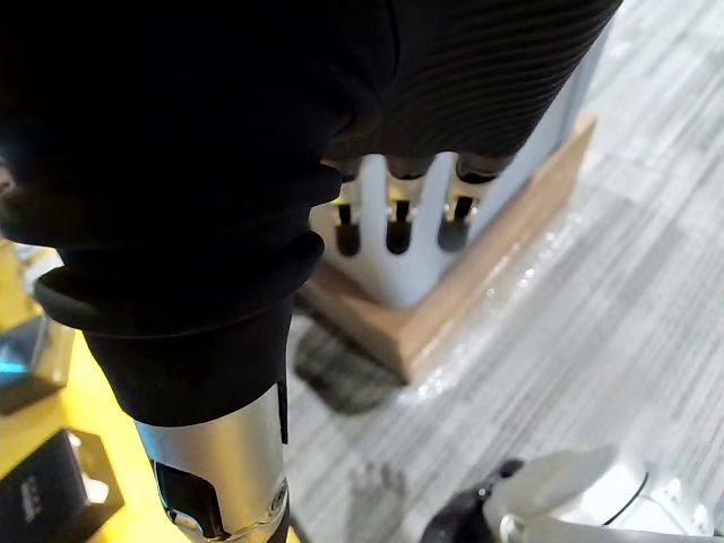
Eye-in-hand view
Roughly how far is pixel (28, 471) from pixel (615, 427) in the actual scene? Approximately 0.710 metres.
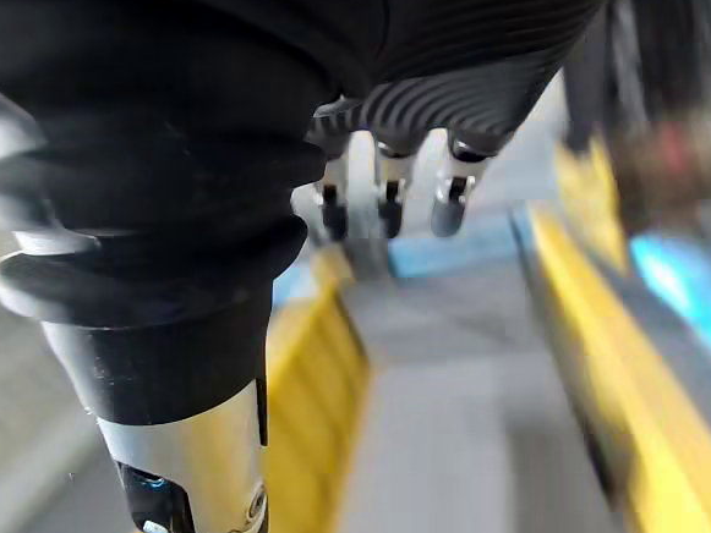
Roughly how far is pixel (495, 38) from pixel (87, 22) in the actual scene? Approximately 0.059 metres.
